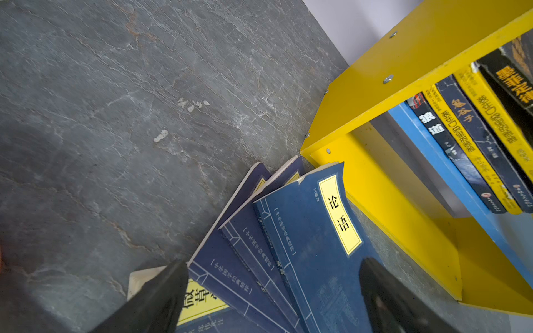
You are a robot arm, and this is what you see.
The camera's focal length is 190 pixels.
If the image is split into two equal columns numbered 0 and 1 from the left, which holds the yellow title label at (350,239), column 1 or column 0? column 1
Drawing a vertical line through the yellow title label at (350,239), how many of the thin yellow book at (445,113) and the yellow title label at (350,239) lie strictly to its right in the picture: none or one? one
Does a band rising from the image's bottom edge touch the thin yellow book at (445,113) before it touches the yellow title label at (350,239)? no
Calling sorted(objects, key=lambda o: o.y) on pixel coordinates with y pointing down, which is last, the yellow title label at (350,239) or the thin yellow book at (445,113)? the yellow title label
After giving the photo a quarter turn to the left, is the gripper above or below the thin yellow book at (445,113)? below
